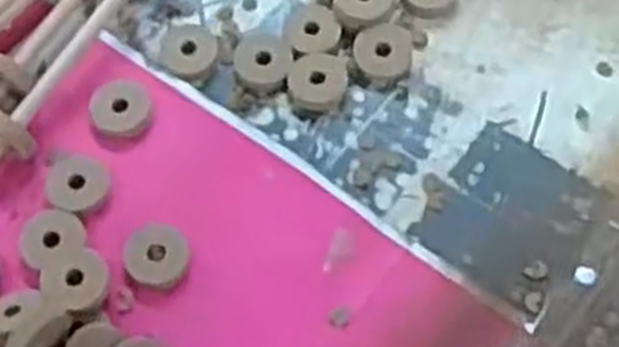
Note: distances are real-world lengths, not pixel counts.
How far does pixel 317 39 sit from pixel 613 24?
180 millimetres

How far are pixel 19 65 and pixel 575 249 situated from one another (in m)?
0.327

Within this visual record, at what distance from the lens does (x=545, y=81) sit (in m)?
0.619

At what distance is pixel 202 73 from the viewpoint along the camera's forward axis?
2.028 ft

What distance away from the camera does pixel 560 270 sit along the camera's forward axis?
56.6 cm

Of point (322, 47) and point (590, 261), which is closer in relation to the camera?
point (590, 261)

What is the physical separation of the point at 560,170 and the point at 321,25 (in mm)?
164

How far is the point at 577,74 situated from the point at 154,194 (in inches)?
10.12

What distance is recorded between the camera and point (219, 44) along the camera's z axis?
0.627 m

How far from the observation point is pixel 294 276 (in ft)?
1.859

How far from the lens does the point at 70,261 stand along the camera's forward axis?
55.6 centimetres

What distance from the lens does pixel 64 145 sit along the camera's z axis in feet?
1.938

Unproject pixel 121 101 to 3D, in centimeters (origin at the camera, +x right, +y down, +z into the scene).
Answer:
(-10.9, -4.2, 60.4)

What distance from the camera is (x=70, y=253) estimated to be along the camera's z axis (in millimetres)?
560

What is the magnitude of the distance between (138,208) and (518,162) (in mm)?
216

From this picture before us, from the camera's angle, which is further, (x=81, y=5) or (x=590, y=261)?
(x=81, y=5)

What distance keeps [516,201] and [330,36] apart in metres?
0.147

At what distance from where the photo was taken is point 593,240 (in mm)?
574

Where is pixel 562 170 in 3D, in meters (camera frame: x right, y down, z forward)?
(0.143, -0.002, 0.595)

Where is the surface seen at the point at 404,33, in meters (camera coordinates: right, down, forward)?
(0.057, -0.084, 0.627)
